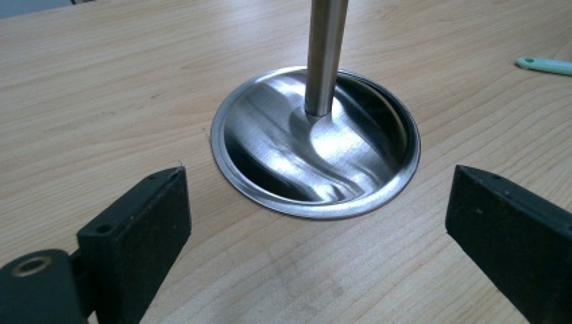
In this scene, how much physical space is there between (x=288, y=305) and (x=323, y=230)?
0.044 meters

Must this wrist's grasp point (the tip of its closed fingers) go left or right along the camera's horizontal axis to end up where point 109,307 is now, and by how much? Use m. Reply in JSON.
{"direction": "left", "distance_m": 0.048}

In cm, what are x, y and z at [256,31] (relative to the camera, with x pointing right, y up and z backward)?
(-3.0, 13.3, -29.9)

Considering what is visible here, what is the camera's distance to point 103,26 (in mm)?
303

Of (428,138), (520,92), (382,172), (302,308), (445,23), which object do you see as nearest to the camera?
(302,308)

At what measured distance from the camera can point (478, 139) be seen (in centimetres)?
21.0

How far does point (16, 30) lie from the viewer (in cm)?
29.4

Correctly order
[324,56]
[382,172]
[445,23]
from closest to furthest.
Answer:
[324,56], [382,172], [445,23]

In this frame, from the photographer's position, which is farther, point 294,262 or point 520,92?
point 520,92

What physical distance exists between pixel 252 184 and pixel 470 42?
269 millimetres

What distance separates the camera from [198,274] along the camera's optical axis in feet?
0.492

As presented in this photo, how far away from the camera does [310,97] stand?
187mm

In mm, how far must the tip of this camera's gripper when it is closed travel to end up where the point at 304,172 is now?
71

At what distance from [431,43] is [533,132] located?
127mm

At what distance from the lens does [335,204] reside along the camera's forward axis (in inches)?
6.75

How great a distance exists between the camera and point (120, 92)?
23.8 centimetres

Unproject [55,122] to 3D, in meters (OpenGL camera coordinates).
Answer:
(-0.172, 0.030, -0.217)

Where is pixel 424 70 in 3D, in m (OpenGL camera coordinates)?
(0.123, 0.082, -0.260)

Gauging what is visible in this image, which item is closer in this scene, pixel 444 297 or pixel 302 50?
pixel 444 297

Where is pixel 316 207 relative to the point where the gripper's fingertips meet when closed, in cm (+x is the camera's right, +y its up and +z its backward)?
(0.8, -1.9, -5.7)

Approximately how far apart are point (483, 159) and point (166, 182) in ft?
0.671

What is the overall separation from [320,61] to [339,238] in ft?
0.325

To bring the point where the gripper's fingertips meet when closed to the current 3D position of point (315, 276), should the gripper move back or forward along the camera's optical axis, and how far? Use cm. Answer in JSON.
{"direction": "forward", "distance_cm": 3.6}

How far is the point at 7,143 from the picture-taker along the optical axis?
204 millimetres

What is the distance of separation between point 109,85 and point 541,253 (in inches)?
11.16

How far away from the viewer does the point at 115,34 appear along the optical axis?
0.961 feet

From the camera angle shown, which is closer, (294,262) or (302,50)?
(294,262)
